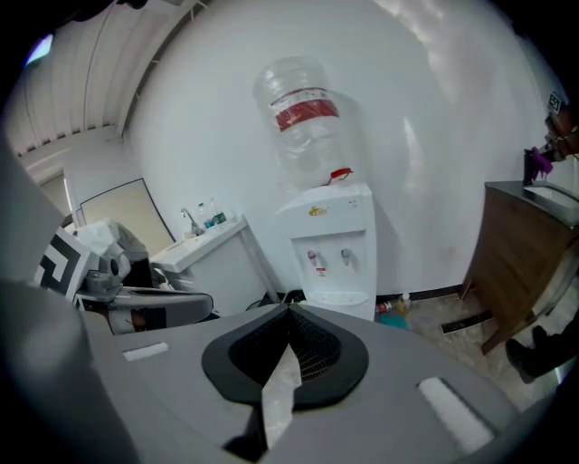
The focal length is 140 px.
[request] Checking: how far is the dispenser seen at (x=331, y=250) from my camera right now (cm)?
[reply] From where the picture was taken, the dispenser seen at (x=331, y=250) is about 44.7 centimeters away.
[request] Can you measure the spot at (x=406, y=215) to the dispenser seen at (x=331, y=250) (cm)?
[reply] The distance of the spot at (x=406, y=215) from the dispenser seen at (x=331, y=250) is about 43.2 centimeters.
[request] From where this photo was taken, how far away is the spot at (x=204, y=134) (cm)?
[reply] In this image, the depth of the spot at (x=204, y=134) is roughly 63.3 centimeters.
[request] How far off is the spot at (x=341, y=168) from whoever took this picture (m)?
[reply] Relative to the camera, the spot at (x=341, y=168) sits at a depth of 0.377 meters.
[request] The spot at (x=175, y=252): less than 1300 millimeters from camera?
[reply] Yep.
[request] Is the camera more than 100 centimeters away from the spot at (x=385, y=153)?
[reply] Nope.
